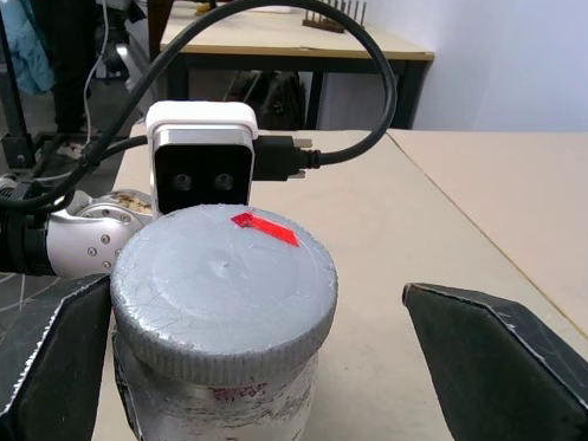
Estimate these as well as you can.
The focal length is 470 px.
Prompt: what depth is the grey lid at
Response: 84 mm.

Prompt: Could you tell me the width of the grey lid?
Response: 44 mm.

